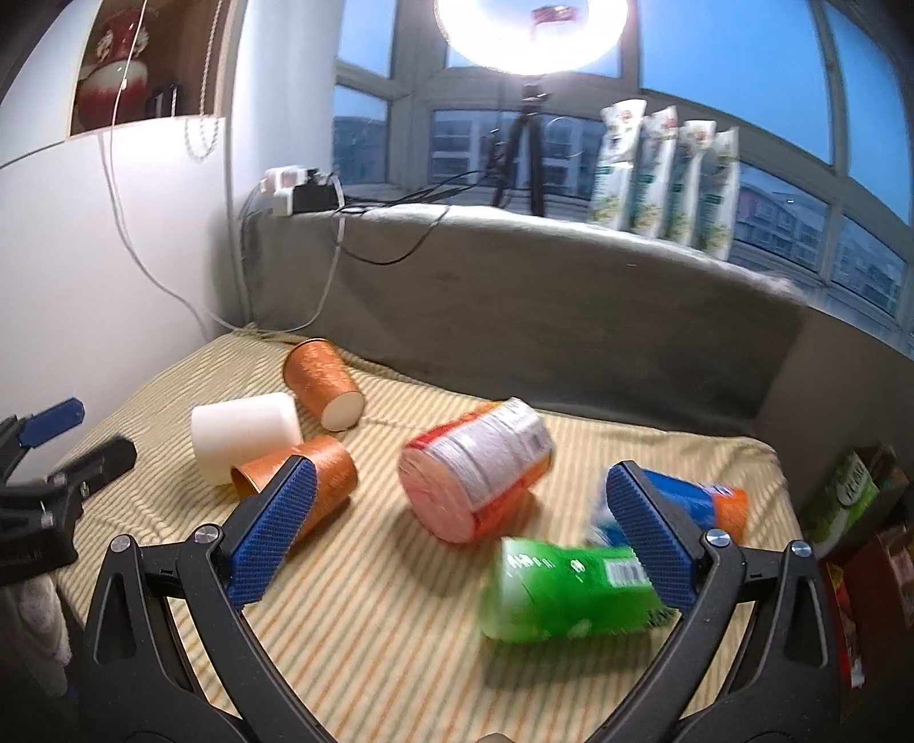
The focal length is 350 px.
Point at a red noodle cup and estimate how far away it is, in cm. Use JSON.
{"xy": [468, 473], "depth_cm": 20.7}
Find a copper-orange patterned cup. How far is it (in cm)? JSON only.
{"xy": [315, 372], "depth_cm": 33.1}
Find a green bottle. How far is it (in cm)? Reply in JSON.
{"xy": [544, 591], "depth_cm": 15.0}
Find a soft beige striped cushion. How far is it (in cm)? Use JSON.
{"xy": [366, 620], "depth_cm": 17.7}
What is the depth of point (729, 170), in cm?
36.6
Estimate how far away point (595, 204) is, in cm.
50.2
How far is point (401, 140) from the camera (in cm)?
101.7
